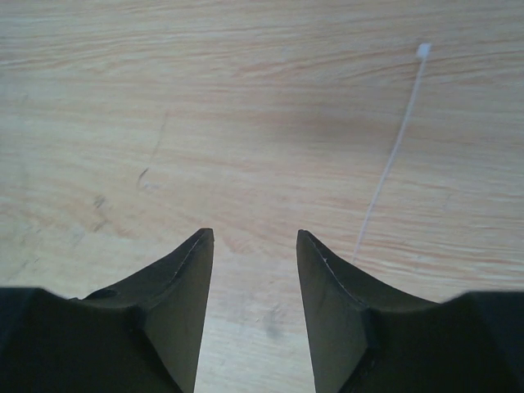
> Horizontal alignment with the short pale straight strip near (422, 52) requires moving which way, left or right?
right
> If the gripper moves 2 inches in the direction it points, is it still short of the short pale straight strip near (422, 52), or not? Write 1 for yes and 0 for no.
1
